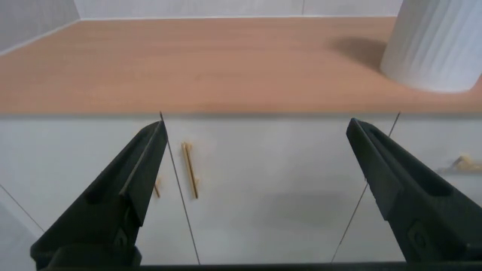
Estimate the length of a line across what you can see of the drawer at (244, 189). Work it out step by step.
Real size ≈ 39.0 cm
Endpoints: (181, 189), (362, 189)
Apparent size = 362 − 181 = 181 px
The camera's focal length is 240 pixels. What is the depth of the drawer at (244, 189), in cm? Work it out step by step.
Distance = focal length × real size ÷ apparent size = 240 × 39.0 ÷ 181 = 51.7 cm
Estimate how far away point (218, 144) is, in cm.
42.5
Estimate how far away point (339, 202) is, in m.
0.555
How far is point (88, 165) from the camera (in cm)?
46.3
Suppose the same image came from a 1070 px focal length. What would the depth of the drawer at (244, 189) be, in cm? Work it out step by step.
Distance = focal length × real size ÷ apparent size = 1070 × 39.0 ÷ 181 = 230.6 cm
